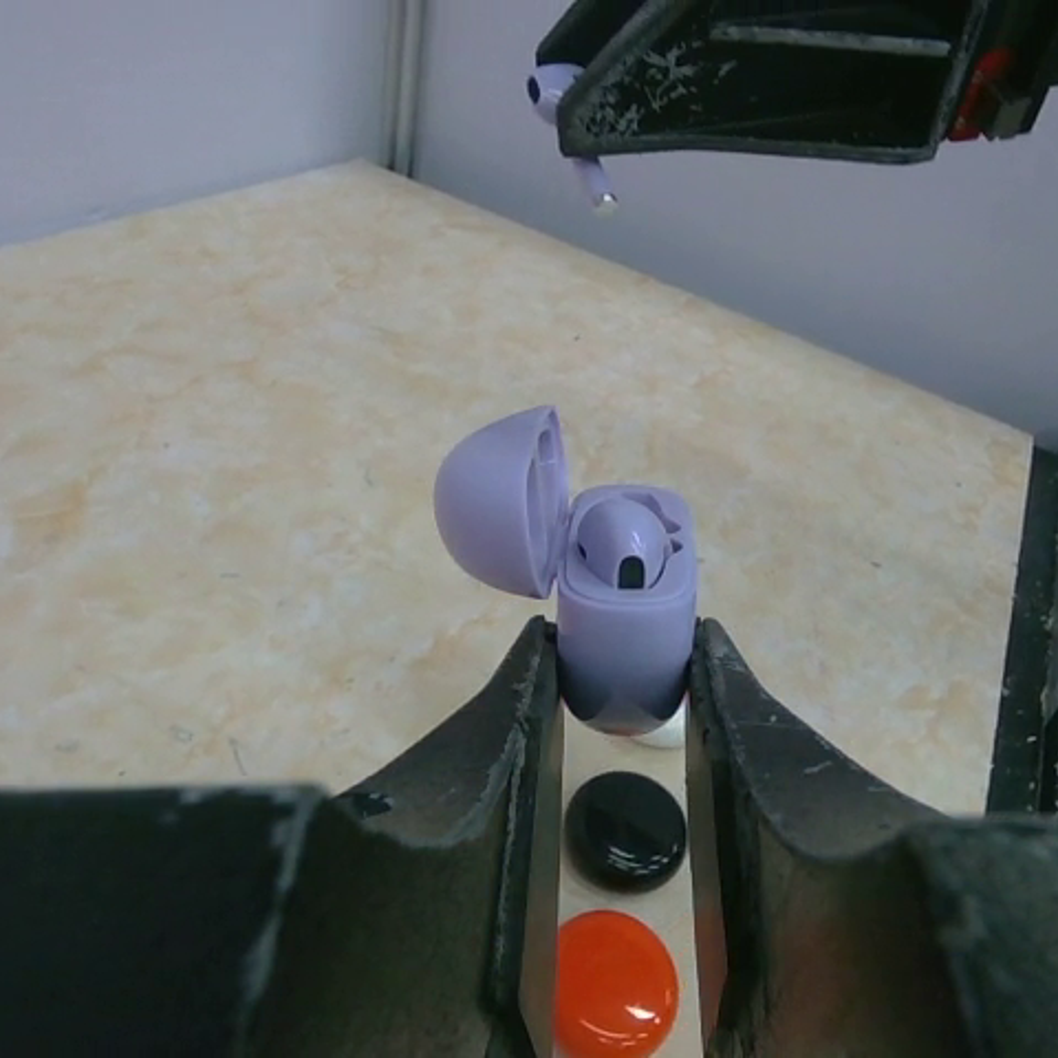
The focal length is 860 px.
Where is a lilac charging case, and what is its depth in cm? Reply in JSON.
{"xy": [616, 549], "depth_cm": 11.8}
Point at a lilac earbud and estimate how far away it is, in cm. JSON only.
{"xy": [547, 87], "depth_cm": 17.5}
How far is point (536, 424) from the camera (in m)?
0.127
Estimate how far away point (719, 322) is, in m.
0.761
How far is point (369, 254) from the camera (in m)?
0.703
